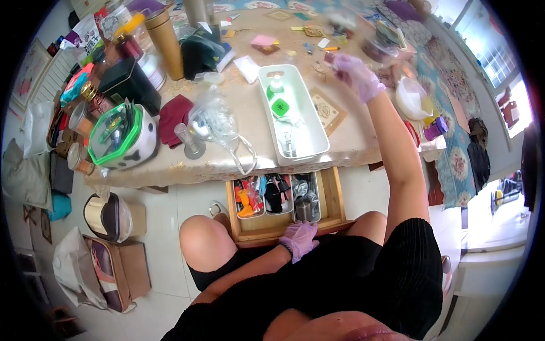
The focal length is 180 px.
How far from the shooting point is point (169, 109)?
0.389 meters

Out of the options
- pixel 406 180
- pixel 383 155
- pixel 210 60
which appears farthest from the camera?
pixel 210 60

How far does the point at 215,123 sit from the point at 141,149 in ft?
0.571

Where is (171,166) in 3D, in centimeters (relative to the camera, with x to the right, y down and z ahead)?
(-23.0, 0.1, 36.2)

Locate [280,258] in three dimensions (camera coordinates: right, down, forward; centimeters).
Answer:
(2.5, 21.4, 36.3)

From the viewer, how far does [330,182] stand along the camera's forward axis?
0.599m

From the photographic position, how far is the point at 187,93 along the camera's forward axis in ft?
1.367

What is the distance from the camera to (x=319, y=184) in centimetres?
68.7

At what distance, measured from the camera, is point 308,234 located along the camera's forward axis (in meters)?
0.425

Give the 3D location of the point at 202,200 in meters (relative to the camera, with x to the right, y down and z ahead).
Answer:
(-0.337, 0.175, 0.827)

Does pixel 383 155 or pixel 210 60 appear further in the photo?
pixel 210 60

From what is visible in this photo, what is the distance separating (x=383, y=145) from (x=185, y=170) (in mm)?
441

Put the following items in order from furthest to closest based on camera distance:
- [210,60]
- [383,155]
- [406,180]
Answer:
1. [210,60]
2. [383,155]
3. [406,180]

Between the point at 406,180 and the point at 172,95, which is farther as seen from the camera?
the point at 172,95

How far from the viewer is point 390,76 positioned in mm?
453

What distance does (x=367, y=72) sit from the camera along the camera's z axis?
296mm

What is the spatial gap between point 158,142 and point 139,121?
3.67 inches

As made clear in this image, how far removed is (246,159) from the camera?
380 millimetres

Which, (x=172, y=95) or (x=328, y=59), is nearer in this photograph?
(x=328, y=59)

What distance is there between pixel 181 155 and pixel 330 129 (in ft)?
1.196

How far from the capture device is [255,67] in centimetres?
45.0

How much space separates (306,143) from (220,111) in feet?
0.656

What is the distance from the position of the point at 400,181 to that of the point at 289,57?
46.7 cm
